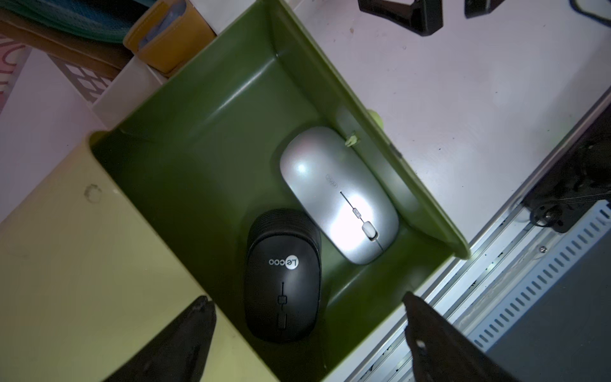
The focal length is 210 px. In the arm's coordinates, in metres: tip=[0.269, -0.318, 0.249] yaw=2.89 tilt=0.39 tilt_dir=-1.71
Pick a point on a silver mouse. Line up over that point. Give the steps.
Silver mouse: at (340, 194)
Going straight down, the gripper lands at: (309, 255)
Error right in the picture ≈ 0.023 m
Error up in the picture ≈ 0.041 m
Picture right, in the arm's axes = (cos(yaw), sin(yaw)) = (cos(2.89), sin(2.89)) = (-0.969, 0.249)
Picture up, in the arm's axes = (-sin(yaw), cos(yaw)) = (-0.249, -0.969)
Move = error right × picture right + error up × picture up = 0.023 × (-0.969, 0.249) + 0.041 × (-0.249, -0.969) = (-0.032, -0.034) m
Goal = tip + move = (0.269, -0.318) + (-0.032, -0.034) = (0.237, -0.352) m
Distance to move = √((-0.032)² + (-0.034)²) = 0.047 m
Lined up before moving (within 0.02 m)? 0.047 ≥ 0.02, so no
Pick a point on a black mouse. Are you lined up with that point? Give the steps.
Black mouse: at (283, 258)
Going straight down, the gripper lands at: (309, 255)
Error right in the picture ≈ -0.019 m
Error up in the picture ≈ -0.001 m
Picture right, in the arm's axes = (cos(yaw), sin(yaw)) = (cos(2.89), sin(2.89)) = (-0.969, 0.249)
Picture up, in the arm's axes = (-sin(yaw), cos(yaw)) = (-0.249, -0.969)
Move = error right × picture right + error up × picture up = -0.019 × (-0.969, 0.249) + (-0.001) × (-0.249, -0.969) = (0.019, -0.004) m
Goal = tip + move = (0.269, -0.318) + (0.019, -0.004) = (0.288, -0.322) m
Distance to move = √(0.019² + (-0.004)²) = 0.019 m
Lined up (within 0.02 m)? 0.019 < 0.02, so yes
